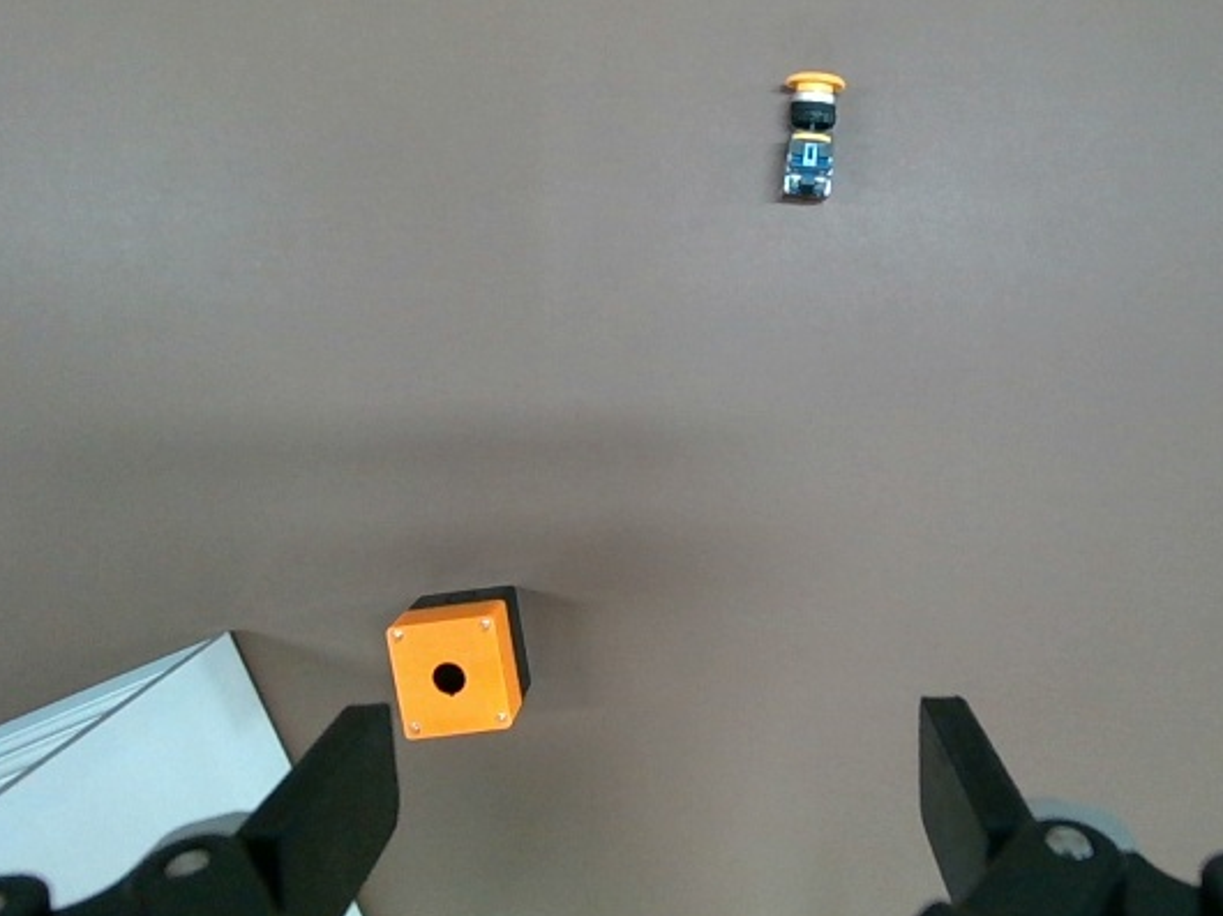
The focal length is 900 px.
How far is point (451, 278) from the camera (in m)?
0.616
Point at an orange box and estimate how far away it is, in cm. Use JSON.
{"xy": [458, 651], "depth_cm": 58.1}
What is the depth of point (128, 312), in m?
0.621
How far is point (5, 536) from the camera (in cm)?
63.8
